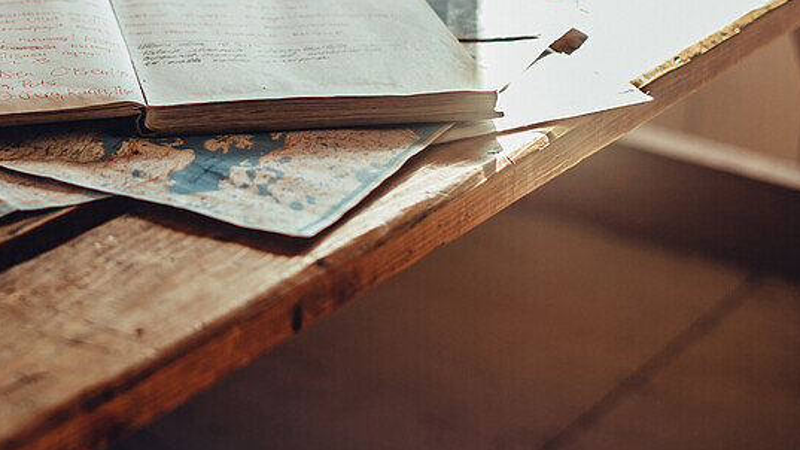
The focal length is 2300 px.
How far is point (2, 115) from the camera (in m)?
1.26
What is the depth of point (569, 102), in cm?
130.5
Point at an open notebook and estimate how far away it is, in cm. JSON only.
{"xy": [125, 54], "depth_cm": 132.7}
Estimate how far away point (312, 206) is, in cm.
120.0
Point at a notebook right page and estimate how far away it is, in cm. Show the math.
Position in the image: (286, 37)
Endpoints: (122, 29), (472, 61)
Size in pixels = √((472 − 122)² + (61 − 29)²) = 351 px
Real size ≈ 20.7 cm
Depth = focal length × real size ÷ size in pixels = 2300 × 20.7 ÷ 351 = 135.6 cm
